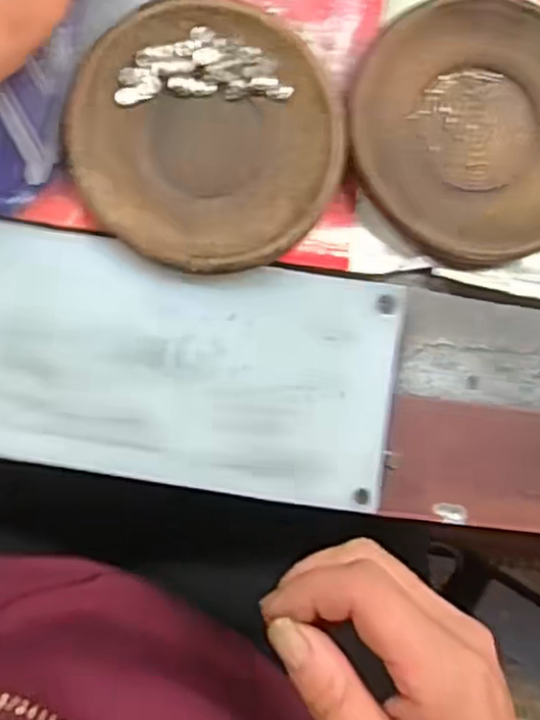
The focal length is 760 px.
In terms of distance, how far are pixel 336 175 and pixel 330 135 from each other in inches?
0.67

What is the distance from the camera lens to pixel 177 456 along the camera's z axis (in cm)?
32.4

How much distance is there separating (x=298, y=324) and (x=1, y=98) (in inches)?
6.24

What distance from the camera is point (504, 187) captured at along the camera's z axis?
32.9cm

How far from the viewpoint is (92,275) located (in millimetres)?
310

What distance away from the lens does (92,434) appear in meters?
0.321

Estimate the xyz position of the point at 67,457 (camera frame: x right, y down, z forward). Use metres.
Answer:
(-0.083, 0.038, 0.322)

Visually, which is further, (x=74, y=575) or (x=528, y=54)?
(x=74, y=575)

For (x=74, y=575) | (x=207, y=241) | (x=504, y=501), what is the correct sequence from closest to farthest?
1. (x=207, y=241)
2. (x=504, y=501)
3. (x=74, y=575)

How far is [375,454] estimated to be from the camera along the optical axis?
332 millimetres

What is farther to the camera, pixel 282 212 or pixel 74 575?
pixel 74 575

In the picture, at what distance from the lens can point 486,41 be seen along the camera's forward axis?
0.322 metres

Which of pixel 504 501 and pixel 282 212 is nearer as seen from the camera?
pixel 282 212

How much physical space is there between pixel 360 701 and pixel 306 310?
0.459ft

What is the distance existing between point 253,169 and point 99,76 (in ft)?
0.247

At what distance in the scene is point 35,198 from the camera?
30.7 centimetres

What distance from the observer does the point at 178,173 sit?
0.310 meters

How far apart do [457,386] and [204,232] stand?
4.97 inches

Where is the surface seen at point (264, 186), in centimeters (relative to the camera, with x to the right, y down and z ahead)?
(-0.2, -7.3, 31.2)

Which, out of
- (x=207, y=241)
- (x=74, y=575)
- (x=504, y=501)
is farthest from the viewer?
(x=74, y=575)

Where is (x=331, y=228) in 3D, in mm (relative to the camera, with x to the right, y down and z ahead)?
(26, -58, 328)

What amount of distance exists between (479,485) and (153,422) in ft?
0.459

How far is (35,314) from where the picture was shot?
1.019 feet
